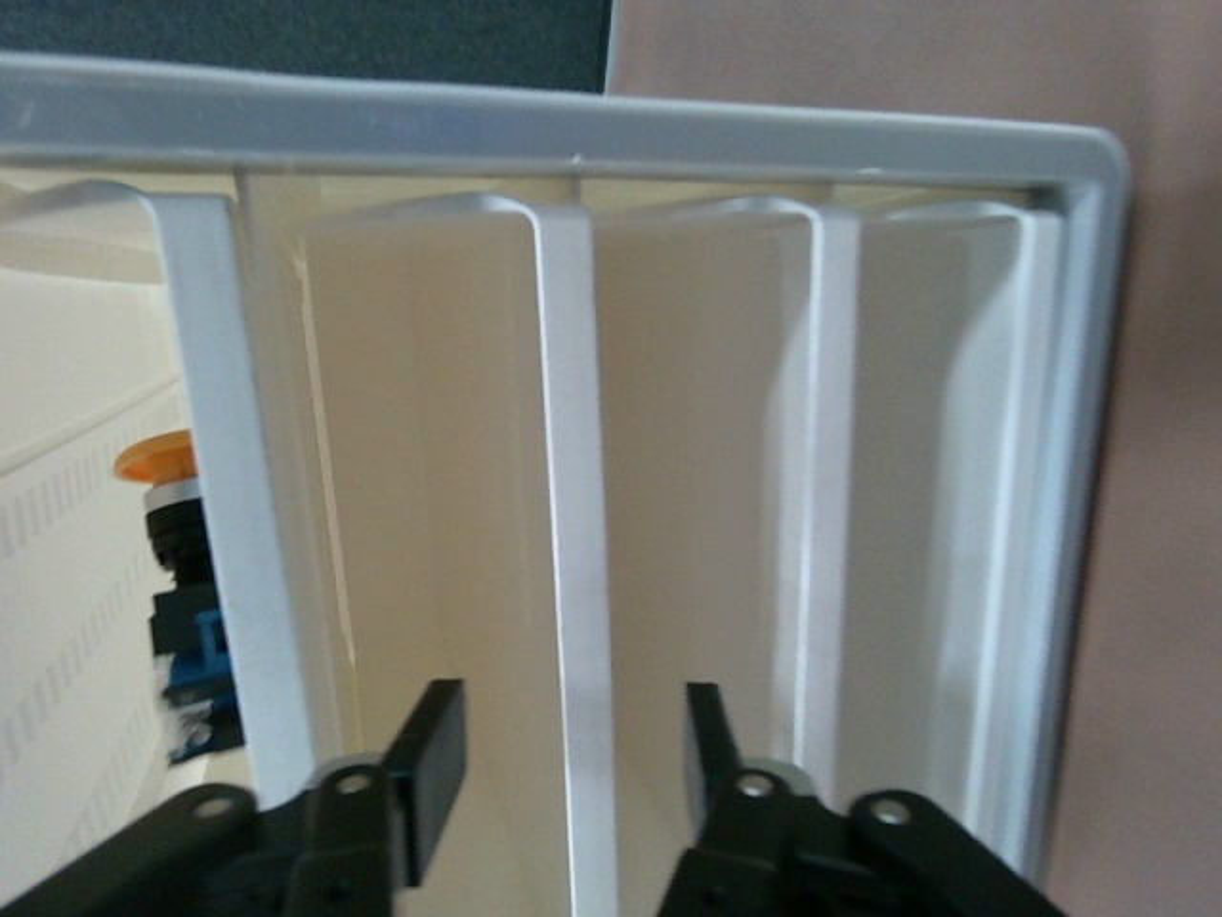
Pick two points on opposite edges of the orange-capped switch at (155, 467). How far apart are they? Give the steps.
Real span ~ 1.2 cm
Edge pixels: (148, 439), (160, 485)
Span in pixels = sqrt((160 - 148)**2 + (485 - 439)**2) = 48 px
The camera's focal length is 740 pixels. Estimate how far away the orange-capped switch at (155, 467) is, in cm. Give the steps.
Depth = focal length * real span / span in pixels = 740 * 1.2 / 48 = 18.5 cm
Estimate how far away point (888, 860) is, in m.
0.099
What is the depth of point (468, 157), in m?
0.135
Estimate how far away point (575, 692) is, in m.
0.166
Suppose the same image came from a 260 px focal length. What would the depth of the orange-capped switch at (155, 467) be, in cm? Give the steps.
Depth = focal length * real span / span in pixels = 260 * 1.2 / 48 = 6.5 cm
